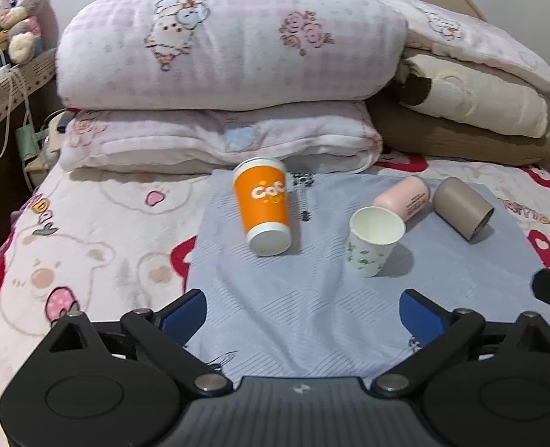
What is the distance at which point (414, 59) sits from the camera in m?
0.562

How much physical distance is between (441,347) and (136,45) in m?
0.528

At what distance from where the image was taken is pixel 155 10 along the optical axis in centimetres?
40.1

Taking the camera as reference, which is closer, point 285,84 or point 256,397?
point 256,397

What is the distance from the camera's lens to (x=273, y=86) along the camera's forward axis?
18.62 inches

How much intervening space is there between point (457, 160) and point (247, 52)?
598 mm

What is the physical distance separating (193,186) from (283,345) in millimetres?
342

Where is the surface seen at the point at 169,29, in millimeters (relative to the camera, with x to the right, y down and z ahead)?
(-174, -303, 399)

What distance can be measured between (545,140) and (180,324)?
104.3 cm

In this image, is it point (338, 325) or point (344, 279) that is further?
point (344, 279)

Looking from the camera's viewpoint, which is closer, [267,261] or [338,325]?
[338,325]

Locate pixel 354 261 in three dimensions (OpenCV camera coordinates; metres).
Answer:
(0.107, 0.052, 0.406)

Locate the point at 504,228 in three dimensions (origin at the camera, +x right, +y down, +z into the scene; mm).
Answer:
(461, 11, 501)

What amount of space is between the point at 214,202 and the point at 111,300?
0.240 m

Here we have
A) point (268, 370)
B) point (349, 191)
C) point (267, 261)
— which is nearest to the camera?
point (268, 370)

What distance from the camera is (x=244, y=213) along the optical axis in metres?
0.433

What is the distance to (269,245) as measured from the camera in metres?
0.423

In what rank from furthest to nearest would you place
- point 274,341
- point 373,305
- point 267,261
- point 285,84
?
point 285,84 → point 267,261 → point 373,305 → point 274,341

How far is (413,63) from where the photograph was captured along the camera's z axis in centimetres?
56.3

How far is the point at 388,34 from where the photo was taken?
429 millimetres

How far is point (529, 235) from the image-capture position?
0.525 meters

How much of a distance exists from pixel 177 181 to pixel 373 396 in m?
0.562

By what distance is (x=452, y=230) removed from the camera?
49.1 centimetres
